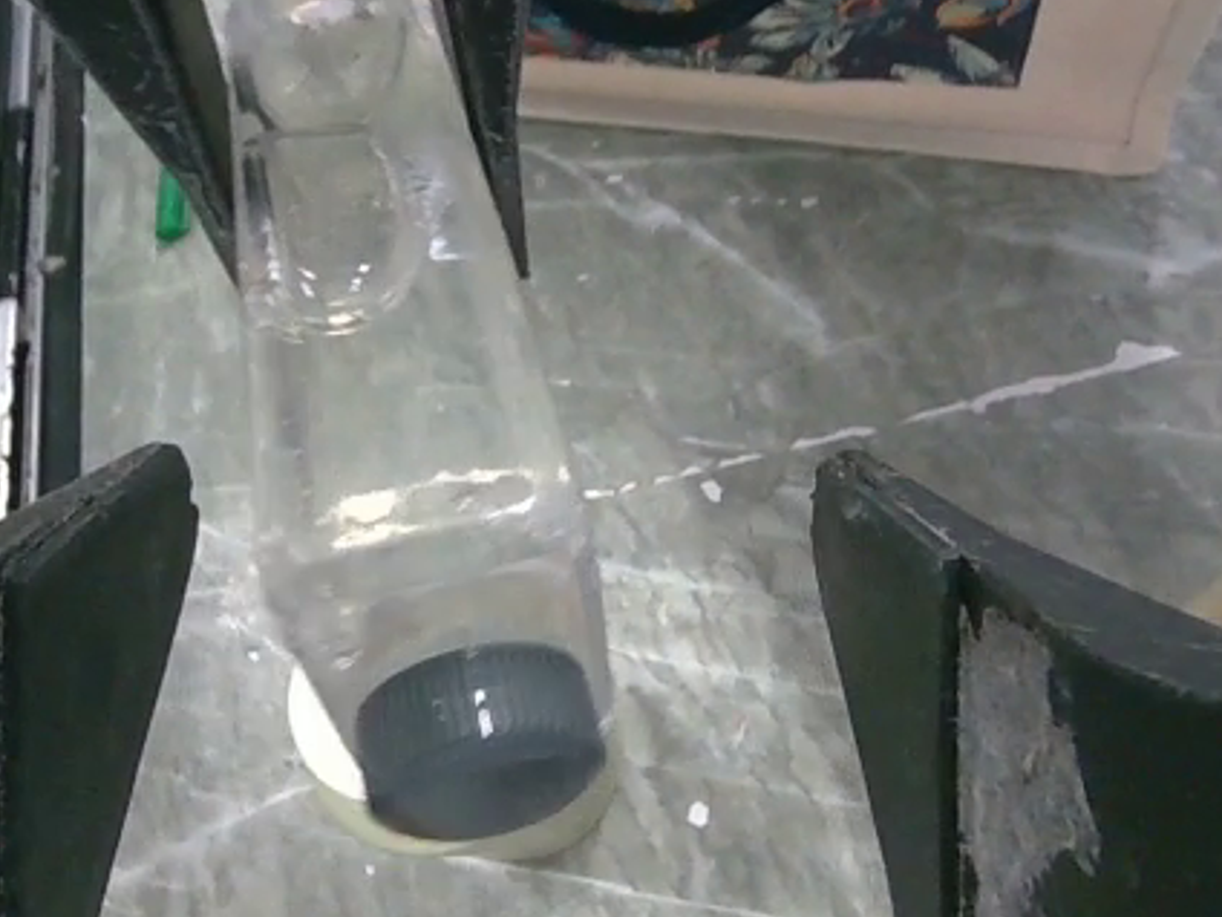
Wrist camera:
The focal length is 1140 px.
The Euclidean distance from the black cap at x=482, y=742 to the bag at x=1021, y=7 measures 36 cm.
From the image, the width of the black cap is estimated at 3 cm.
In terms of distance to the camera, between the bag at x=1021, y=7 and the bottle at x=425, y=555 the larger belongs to the bag.
